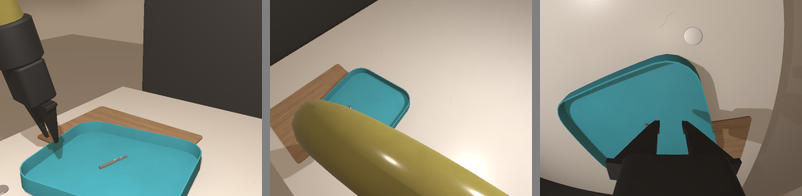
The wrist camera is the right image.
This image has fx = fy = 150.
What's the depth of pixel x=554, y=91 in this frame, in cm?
23.1
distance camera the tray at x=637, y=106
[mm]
236
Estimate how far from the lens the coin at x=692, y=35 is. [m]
0.178
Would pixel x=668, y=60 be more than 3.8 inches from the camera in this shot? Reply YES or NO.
YES
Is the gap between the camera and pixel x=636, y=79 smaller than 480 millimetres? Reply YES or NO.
YES
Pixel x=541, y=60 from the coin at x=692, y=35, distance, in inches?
10.1
